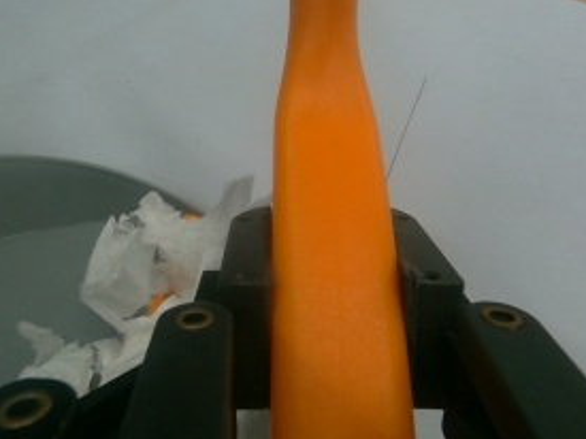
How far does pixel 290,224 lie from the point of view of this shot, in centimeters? approximately 8.9cm
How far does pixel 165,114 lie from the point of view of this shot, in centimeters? approximately 23.2cm
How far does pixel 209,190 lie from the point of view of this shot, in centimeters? approximately 20.1cm
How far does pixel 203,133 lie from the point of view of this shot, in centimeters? approximately 22.2cm
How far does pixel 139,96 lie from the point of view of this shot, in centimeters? approximately 24.2cm
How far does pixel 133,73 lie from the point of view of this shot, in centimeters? approximately 25.4cm
